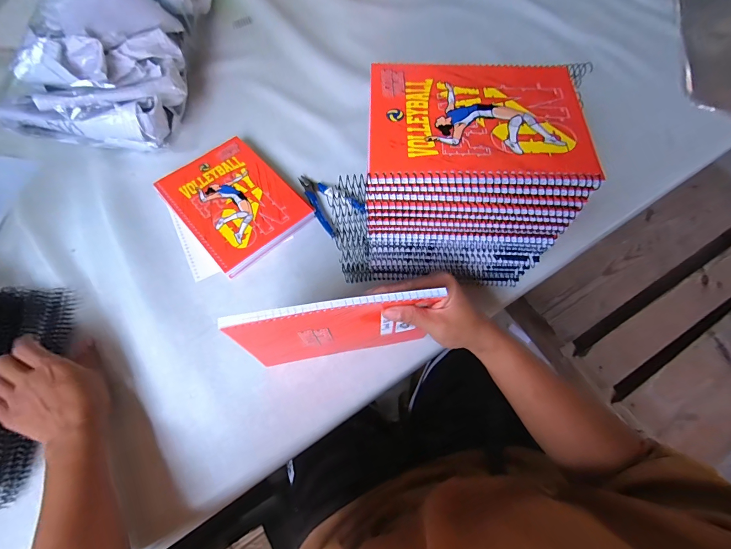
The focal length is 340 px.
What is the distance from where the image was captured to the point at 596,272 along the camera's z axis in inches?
45.60

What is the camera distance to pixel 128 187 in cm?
52.8

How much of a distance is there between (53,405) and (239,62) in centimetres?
62.8

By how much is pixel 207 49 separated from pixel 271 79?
16.3 centimetres

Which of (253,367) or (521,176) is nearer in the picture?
(521,176)

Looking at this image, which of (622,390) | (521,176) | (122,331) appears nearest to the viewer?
(521,176)

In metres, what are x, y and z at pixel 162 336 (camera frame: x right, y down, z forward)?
(-0.252, 0.076, 0.422)

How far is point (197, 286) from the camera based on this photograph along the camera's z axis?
45.8 centimetres

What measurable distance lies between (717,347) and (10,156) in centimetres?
178.9

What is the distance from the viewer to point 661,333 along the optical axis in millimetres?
1070

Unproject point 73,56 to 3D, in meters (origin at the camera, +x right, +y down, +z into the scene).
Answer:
(-0.419, -0.312, 0.487)

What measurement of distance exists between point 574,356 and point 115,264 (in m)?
1.212

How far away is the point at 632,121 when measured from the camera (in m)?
0.604

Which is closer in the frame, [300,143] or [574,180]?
[574,180]

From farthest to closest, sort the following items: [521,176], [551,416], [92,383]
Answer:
1. [92,383]
2. [551,416]
3. [521,176]

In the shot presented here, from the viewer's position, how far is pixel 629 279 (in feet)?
3.851

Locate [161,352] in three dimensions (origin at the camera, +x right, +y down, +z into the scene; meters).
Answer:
(-0.247, 0.094, 0.412)

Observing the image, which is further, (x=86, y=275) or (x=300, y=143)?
(x=300, y=143)

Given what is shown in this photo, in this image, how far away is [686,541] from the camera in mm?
211

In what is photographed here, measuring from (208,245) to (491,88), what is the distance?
1.261 feet

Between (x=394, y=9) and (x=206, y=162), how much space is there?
21.85 inches

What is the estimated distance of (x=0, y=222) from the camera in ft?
1.636

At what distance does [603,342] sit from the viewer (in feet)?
3.418
